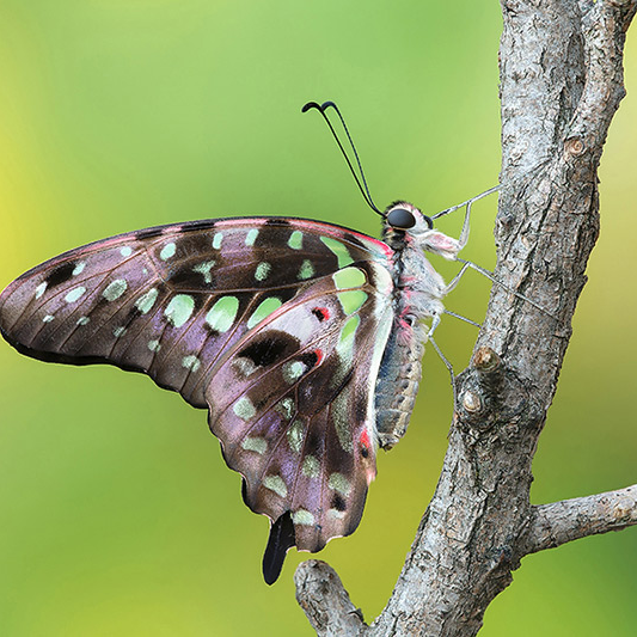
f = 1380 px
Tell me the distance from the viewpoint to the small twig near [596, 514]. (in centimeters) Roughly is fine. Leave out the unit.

15

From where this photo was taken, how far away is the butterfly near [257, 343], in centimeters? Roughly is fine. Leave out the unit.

17

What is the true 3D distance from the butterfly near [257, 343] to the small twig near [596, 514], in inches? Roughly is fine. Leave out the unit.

2

